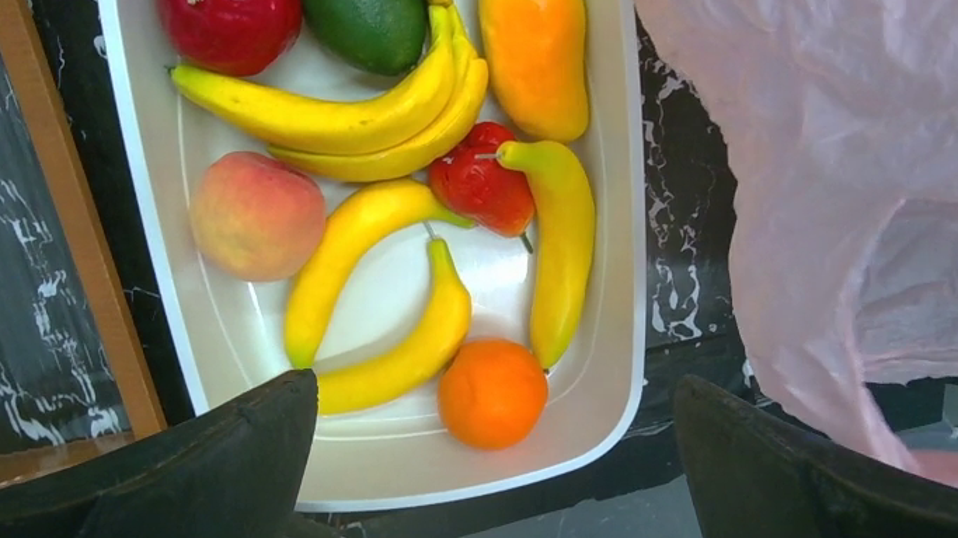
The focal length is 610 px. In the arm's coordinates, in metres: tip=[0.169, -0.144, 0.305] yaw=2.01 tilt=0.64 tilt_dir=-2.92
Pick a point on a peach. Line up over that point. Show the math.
Peach: pixel (255, 215)
Going straight down, the gripper lands at: (432, 239)
Error right in the image ≈ -0.099 m
Error up in the image ≈ 0.025 m
Image right, in the arm's axes = (cos(yaw), sin(yaw)) = (cos(2.01), sin(2.01)) = (-0.425, 0.905)
Image up, in the arm's axes = (-sin(yaw), cos(yaw)) = (-0.905, -0.425)
Move = error right · image right + error up · image up = -0.099 · (-0.425, 0.905) + 0.025 · (-0.905, -0.425) = (0.019, -0.100) m
Goal = tip + move = (0.169, -0.144) + (0.019, -0.100) = (0.188, -0.244) m
Length of the move = √(0.019² + (-0.100)²) = 0.102 m
Lined up before the move (within 0.02 m)? 0.102 ≥ 0.02, so no
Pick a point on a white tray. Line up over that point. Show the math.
White tray: pixel (240, 345)
Going straight down, the gripper lands at: (432, 239)
Error right in the image ≈ -0.130 m
Error up in the image ≈ -0.066 m
Image right, in the arm's axes = (cos(yaw), sin(yaw)) = (cos(2.01), sin(2.01)) = (-0.425, 0.905)
Image up, in the arm's axes = (-sin(yaw), cos(yaw)) = (-0.905, -0.425)
Move = error right · image right + error up · image up = -0.130 · (-0.425, 0.905) + (-0.066) · (-0.905, -0.425) = (0.115, -0.090) m
Goal = tip + move = (0.169, -0.144) + (0.115, -0.090) = (0.284, -0.234) m
Length of the move = √(0.115² + (-0.090)²) = 0.146 m
Lined up before the move (within 0.02 m)? 0.146 ≥ 0.02, so no
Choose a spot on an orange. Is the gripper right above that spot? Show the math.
Orange: pixel (491, 392)
Going straight down, the gripper lands at: (432, 239)
Error right in the image ≈ 0.032 m
Error up in the image ≈ -0.091 m
Image right, in the arm's axes = (cos(yaw), sin(yaw)) = (cos(2.01), sin(2.01)) = (-0.425, 0.905)
Image up, in the arm's axes = (-sin(yaw), cos(yaw)) = (-0.905, -0.425)
Move = error right · image right + error up · image up = 0.032 · (-0.425, 0.905) + (-0.091) · (-0.905, -0.425) = (0.069, 0.068) m
Goal = tip + move = (0.169, -0.144) + (0.069, 0.068) = (0.238, -0.076) m
Length of the move = √(0.069² + 0.068²) = 0.097 m
Lined up (within 0.02 m)? 0.097 ≥ 0.02, so no
